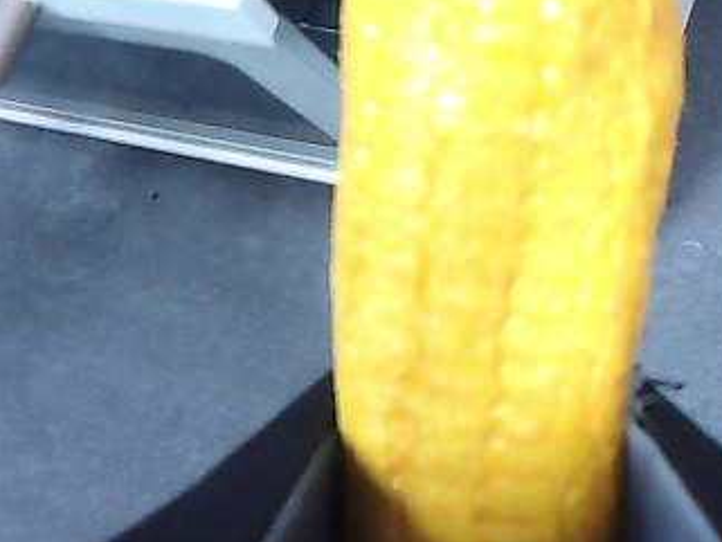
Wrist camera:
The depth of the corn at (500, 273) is 9.6cm.
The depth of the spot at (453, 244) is 9.6cm.
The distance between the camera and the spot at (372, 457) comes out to 10.8cm.
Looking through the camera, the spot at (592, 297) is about 9.8cm away.
